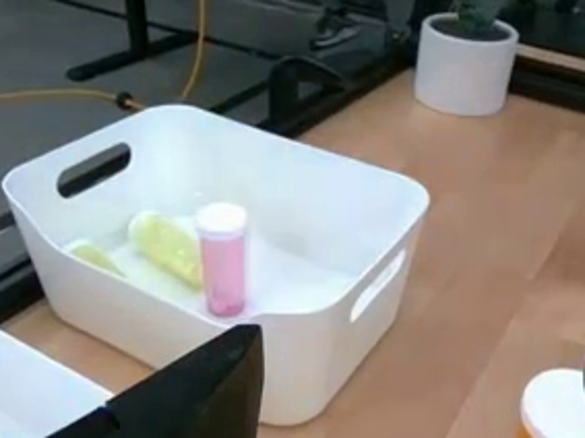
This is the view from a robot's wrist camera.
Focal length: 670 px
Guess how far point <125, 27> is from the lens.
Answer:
3472 millimeters.
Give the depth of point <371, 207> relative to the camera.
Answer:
384 millimeters.
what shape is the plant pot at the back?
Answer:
roughly cylindrical
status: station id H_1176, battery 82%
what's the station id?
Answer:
the station id is H_1176.
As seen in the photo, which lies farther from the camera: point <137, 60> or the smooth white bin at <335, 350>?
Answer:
Point <137, 60>.
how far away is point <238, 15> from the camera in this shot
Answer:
3676 millimeters.
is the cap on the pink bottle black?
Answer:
no, it's white
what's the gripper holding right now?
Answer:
nothing that i can see
